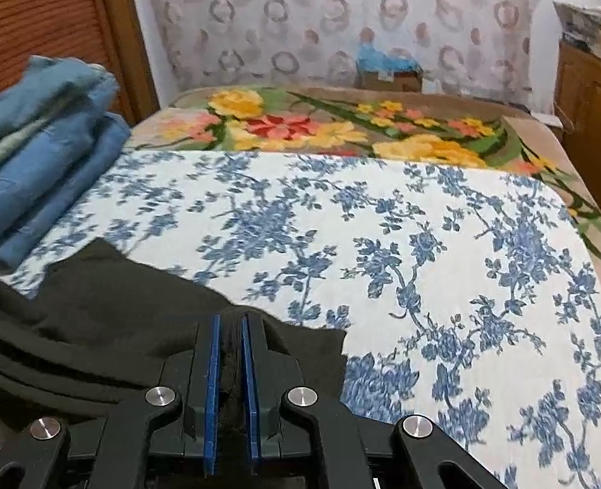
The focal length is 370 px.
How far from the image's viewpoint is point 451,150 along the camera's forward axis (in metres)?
1.005

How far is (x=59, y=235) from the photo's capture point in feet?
1.071

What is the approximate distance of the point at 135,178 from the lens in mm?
401

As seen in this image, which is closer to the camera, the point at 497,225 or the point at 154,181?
the point at 497,225

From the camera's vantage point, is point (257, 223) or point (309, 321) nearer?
point (309, 321)

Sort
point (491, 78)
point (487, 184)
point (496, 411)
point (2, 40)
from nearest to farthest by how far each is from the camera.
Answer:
point (496, 411)
point (487, 184)
point (2, 40)
point (491, 78)

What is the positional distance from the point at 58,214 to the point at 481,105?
56.78 inches

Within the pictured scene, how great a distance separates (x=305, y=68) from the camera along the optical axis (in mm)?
1984

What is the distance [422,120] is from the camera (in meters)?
1.172

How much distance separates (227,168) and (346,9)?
1.758 meters

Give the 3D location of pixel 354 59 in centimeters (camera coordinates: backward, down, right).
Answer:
(-188.9, -97.5, 31.8)

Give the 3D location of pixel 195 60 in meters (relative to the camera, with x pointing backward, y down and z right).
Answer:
(-2.111, -1.133, -0.609)

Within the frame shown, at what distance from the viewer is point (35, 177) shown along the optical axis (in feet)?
0.996

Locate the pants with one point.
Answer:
[112, 307]

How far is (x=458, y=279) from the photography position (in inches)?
10.80

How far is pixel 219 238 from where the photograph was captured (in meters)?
0.320

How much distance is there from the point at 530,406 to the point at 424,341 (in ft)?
0.279

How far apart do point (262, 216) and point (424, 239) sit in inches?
5.69
